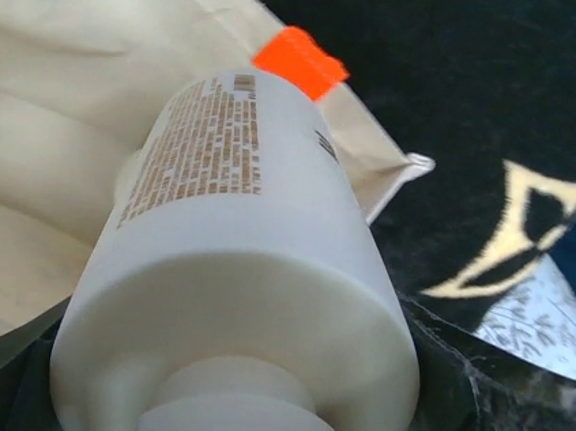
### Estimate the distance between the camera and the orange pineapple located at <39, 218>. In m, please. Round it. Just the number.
not in this picture

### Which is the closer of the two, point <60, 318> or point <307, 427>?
point <307, 427>

